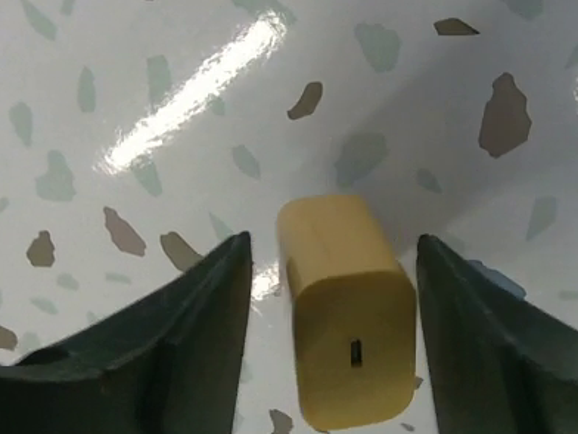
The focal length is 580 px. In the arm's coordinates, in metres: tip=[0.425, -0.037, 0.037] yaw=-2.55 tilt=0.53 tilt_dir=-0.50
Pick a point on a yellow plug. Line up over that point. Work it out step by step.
Yellow plug: pixel (351, 290)
Where the gripper would land: (333, 250)
Error right in the picture ≈ 0.011 m
Error up in the picture ≈ 0.007 m (measured parallel to the ground, though from here the point appears below the landing spot)
Picture right, in the arm's axes = (cos(yaw), sin(yaw)) = (cos(-2.55), sin(-2.55)) = (-0.830, -0.558)
Picture up, in the arm's axes = (-sin(yaw), cos(yaw)) = (0.558, -0.830)
Move = error right · picture right + error up · picture up = 0.011 · (-0.830, -0.558) + 0.007 · (0.558, -0.830) = (-0.005, -0.012) m
Target = tip + move = (0.425, -0.037) + (-0.005, -0.012) = (0.420, -0.049) m
Length of the move = √((-0.005)² + (-0.012)²) = 0.013 m
Already lined up (within 0.02 m)? 0.013 < 0.02, so yes
